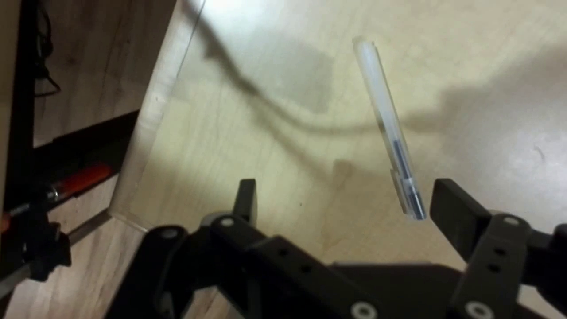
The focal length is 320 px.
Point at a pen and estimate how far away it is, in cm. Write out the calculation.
Pixel: (391, 128)
Edges: (362, 38), (416, 219)
Apparent size = sqrt((416 - 362)**2 + (219 - 38)**2) = 189 px
Actual size ~ 14.4 cm
Distance = focal length * actual size / apparent size = 320 * 14.4 / 189 = 24.4 cm
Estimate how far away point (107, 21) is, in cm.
112.0
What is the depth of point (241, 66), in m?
0.250
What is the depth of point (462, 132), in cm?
23.6
